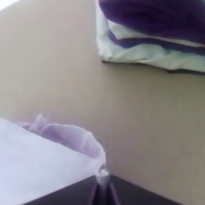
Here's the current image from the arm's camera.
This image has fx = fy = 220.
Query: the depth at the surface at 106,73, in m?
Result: The surface at 106,73 sits about 0.314 m away.
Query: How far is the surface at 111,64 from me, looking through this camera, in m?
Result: About 0.323 m.
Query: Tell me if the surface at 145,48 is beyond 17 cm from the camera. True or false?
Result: True
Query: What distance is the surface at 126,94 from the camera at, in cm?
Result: Roughly 30.1 cm.
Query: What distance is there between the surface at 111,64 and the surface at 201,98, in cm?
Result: Roughly 14.8 cm in a straight line.
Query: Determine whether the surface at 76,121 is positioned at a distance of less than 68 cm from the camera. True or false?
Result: True
